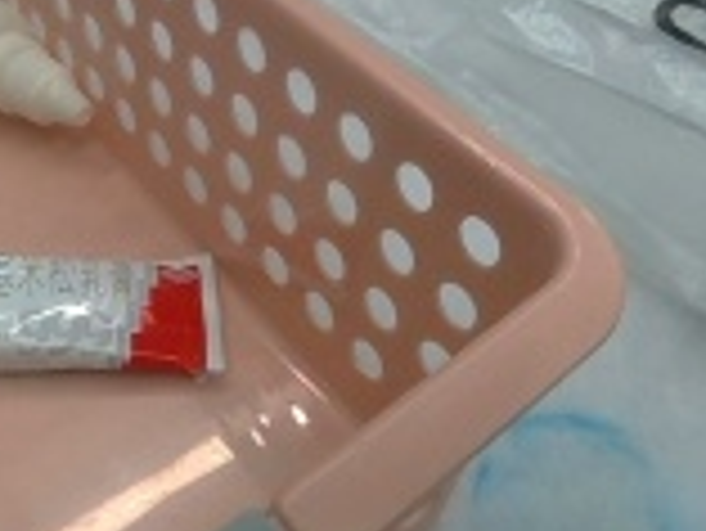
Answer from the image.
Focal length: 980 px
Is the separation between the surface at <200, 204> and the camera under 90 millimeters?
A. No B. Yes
A
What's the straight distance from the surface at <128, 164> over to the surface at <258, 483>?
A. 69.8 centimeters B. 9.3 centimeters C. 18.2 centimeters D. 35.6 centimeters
B
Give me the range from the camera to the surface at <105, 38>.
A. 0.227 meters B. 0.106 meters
A
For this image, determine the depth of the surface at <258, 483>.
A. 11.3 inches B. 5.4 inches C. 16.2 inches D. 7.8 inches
D
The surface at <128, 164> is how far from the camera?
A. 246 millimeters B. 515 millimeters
A
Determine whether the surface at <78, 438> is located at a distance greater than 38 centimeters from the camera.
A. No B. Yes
A
